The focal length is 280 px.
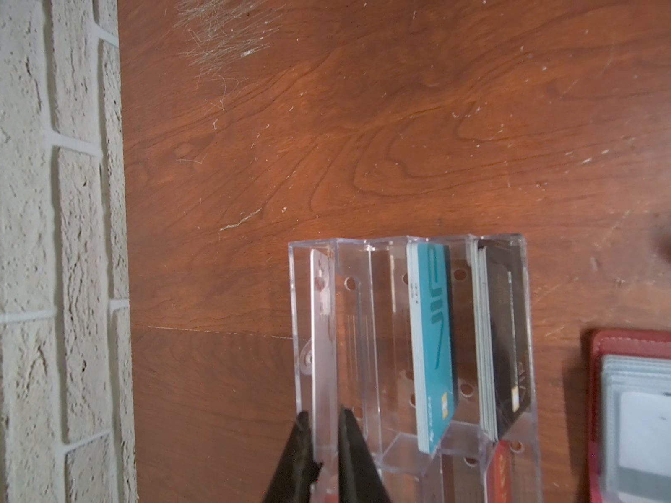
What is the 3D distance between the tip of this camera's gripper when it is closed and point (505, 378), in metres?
0.10

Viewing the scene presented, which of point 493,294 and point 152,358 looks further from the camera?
point 152,358

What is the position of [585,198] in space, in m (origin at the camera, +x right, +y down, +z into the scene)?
(0.139, -0.027, 0.163)

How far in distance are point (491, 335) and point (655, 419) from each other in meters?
0.09

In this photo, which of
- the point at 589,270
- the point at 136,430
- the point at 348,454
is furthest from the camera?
the point at 136,430

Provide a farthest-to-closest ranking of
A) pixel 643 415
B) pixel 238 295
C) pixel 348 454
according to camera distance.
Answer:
pixel 238 295 → pixel 643 415 → pixel 348 454

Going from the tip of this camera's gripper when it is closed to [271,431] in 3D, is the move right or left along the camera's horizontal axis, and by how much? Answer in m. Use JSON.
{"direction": "left", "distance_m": 0.054}

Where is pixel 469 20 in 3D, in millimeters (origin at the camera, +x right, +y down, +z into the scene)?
(86, -138, 189)

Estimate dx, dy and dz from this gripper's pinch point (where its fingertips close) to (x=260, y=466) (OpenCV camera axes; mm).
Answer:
(-65, 131, 157)

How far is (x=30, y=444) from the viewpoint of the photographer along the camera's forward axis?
25.3 centimetres

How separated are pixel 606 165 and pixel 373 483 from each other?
19.3 centimetres

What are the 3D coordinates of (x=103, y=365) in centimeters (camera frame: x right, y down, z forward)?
(-27.0, 12.4, 31.1)

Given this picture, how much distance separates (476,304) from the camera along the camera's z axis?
0.14 metres

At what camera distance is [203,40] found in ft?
0.94

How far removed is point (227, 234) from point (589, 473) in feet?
0.98

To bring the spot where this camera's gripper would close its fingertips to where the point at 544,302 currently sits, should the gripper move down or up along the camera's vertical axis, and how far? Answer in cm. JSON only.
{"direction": "up", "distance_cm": 2.6}

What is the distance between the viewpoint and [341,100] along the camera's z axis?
0.23 meters

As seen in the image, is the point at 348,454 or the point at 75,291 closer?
the point at 348,454

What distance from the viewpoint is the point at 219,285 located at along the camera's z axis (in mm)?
273

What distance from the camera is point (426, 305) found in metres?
0.13

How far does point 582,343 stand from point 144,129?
436mm

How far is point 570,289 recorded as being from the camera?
16.4cm

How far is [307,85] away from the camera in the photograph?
0.778ft

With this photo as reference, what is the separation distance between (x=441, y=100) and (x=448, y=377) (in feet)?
0.54

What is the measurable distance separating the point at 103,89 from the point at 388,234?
0.39 meters

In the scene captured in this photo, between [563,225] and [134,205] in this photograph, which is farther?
[134,205]

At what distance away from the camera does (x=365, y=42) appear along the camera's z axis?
0.713ft
